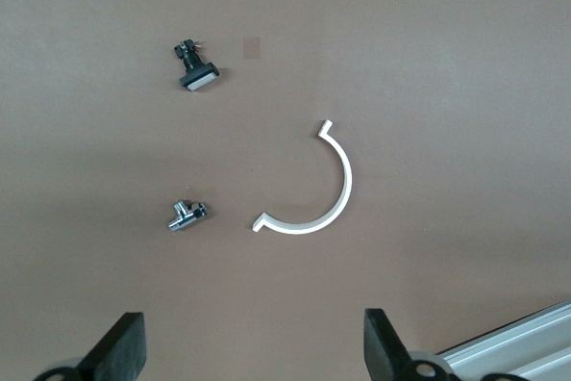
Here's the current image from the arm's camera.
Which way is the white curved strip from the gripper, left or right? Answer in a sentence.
In the photo, the white curved strip is found to the right of the gripper.
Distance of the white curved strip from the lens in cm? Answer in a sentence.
The white curved strip lies at roughly 55.6 centimeters from the camera.
